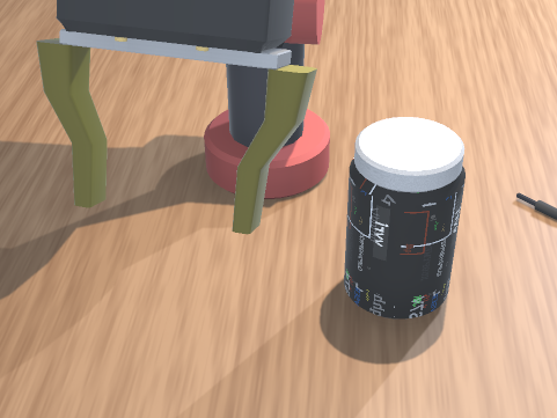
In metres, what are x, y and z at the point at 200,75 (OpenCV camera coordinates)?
(-0.075, -0.129, 0.837)

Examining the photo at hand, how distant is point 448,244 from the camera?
53.0 cm

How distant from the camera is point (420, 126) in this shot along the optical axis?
1.732ft

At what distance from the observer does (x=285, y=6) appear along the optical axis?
0.342m

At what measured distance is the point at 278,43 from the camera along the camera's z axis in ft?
1.151

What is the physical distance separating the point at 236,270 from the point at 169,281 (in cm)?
4.8

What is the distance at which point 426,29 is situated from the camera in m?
0.913

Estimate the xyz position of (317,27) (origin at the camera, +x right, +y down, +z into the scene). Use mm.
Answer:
(27, -126, 601)

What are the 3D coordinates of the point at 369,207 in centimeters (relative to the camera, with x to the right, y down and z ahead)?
(5.4, -0.1, 51.0)

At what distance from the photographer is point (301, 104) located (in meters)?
0.339

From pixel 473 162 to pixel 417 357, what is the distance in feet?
0.756

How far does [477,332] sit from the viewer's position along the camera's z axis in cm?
54.8

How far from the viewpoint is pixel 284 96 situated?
33.4cm

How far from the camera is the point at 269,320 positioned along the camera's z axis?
559 millimetres
